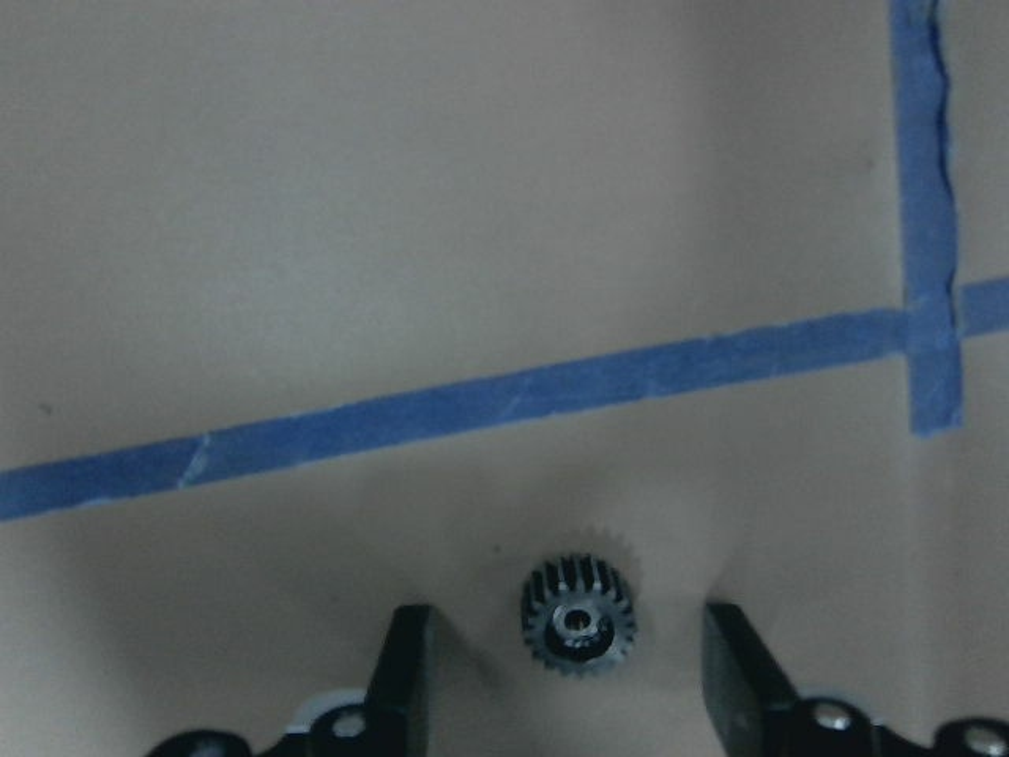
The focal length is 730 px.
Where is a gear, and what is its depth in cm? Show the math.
Position in the image: (579, 626)
Endpoints: (565, 558), (588, 672)
Size in pixels = sqrt((588 - 565)^2 + (672 - 558)^2) = 116 px
True size: about 2.3 cm
Depth = focal length * true size / size in pixels = 730 * 2.3 / 116 = 14.5 cm
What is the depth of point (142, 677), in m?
0.15
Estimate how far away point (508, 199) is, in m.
0.13
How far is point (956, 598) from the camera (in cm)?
15.0
